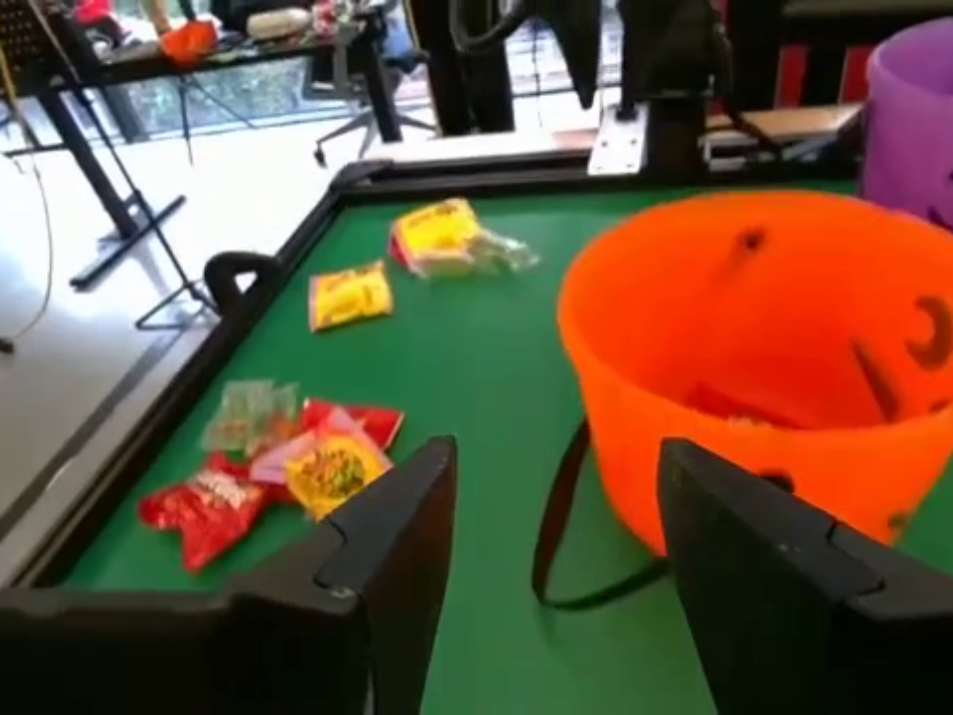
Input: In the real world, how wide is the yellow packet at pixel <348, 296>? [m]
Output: It measures about 0.071 metres.
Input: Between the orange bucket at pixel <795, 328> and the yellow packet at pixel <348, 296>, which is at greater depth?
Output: The yellow packet.
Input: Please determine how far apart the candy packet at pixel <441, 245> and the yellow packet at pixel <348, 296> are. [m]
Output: Estimated: 0.099 metres.
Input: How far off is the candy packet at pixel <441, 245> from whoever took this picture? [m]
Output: Looks like 0.592 metres.
